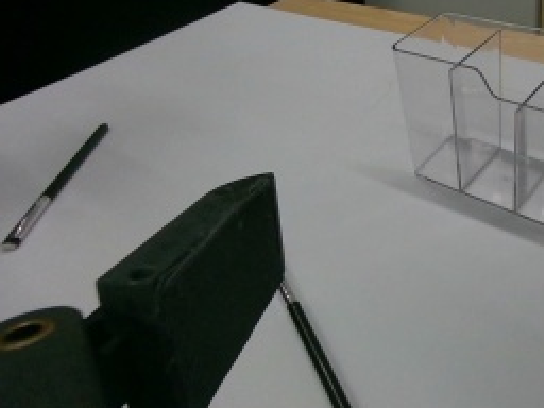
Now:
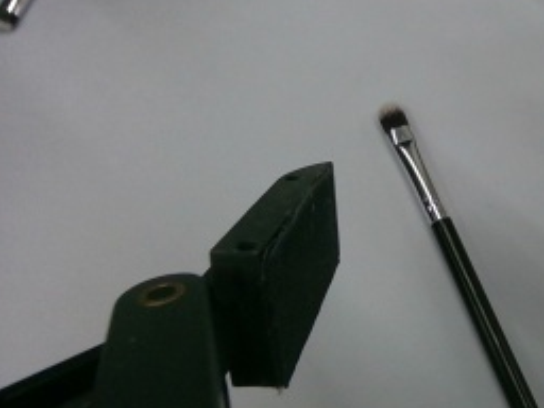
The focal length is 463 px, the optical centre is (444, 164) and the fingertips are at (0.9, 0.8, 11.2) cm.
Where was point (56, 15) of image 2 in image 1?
[47, 234]
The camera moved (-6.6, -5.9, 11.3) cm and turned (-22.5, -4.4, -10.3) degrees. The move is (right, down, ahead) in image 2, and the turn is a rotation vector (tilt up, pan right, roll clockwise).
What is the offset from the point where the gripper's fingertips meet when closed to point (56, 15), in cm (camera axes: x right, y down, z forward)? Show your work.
In image 1: (47, 234)
Lens distortion: too large to triangulate
Estimated depth ≈ 21.2 cm
Right of the camera ≈ -18.0 cm
Down from the camera ≈ -6.9 cm
From the fingertips = (right, down, depth) − fingertips = (-18.0, -6.9, 21.2) − (0.9, 0.8, 11.2) = (-18.9, -7.7, 10.0) cm
Would closing now pinch that exact spot? no
